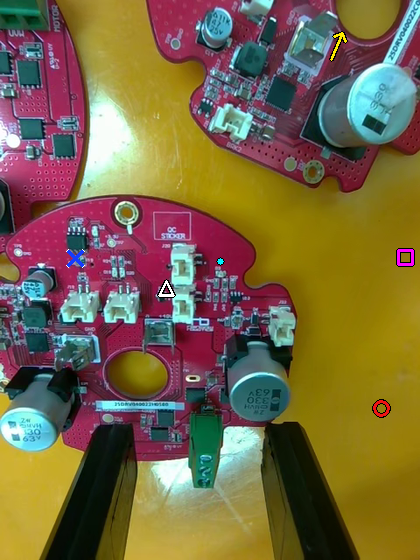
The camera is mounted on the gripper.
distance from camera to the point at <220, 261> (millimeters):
90
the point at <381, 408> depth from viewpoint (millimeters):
116
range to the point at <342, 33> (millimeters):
83
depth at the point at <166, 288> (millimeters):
93
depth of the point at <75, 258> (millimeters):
90
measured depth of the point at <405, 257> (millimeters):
104
